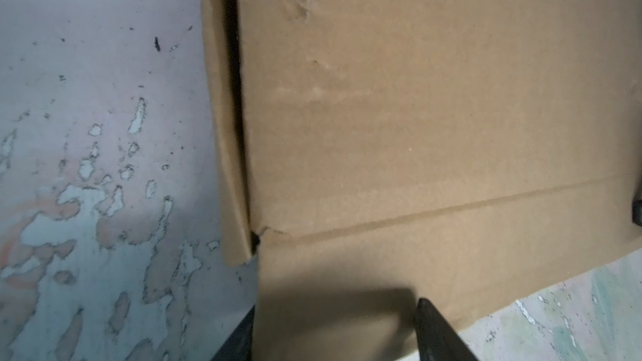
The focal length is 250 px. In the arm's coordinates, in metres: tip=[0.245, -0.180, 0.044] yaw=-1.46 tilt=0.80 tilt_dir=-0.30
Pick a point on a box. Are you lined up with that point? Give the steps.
Box: at (443, 128)
Going straight down, the gripper lands at: (341, 303)
Gap right in the picture ≈ 0.033 m
Gap up in the picture ≈ 0.061 m
Picture right, in the arm's axes = (cos(yaw), sin(yaw)) = (cos(-1.46), sin(-1.46)) = (0.111, -0.994)
Picture up, in the arm's axes = (-sin(yaw), cos(yaw)) = (0.994, 0.111)
Move = gap right * picture right + gap up * picture up = 0.033 * (0.111, -0.994) + 0.061 * (0.994, 0.111) = (0.064, -0.026) m
New position = tip + move = (0.245, -0.180) + (0.064, -0.026) = (0.309, -0.206) m
Length of the move = sqrt(0.064^2 + (-0.026)^2) = 0.069 m
Lined up (within 0.02 m)? 0.069 >= 0.02, so no
